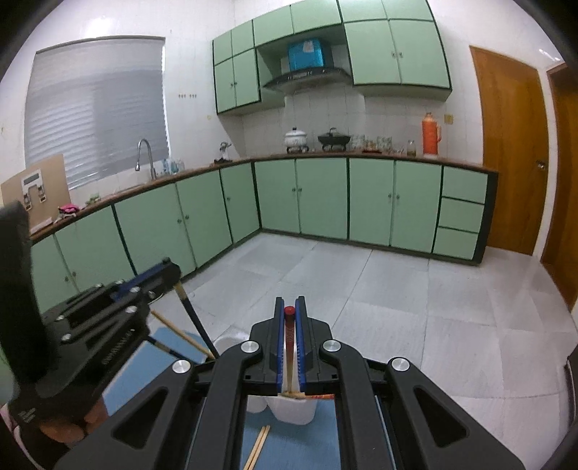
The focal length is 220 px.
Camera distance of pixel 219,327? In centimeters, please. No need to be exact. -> 114 centimeters
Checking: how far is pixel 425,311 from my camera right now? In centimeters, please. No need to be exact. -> 106 centimeters
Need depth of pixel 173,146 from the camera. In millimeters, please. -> 1780 millimeters
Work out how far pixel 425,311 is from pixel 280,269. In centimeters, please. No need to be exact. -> 105 centimeters
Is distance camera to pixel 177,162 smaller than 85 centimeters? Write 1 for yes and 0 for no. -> 0
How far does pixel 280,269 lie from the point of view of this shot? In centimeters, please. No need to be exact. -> 164 centimeters
